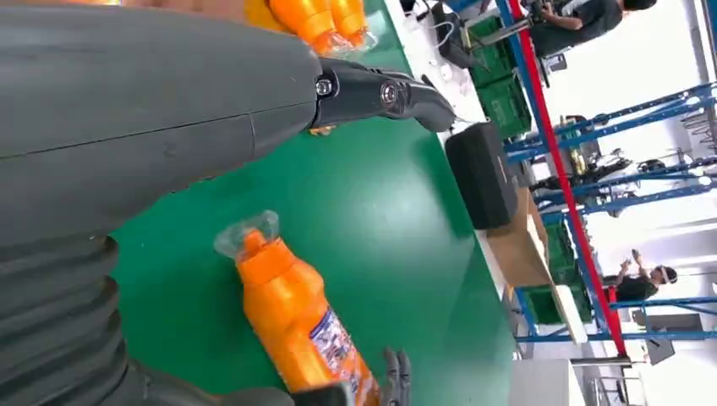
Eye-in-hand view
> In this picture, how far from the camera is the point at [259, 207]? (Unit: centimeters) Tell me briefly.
The point at [259, 207] appears at a camera distance of 40.4 centimeters.
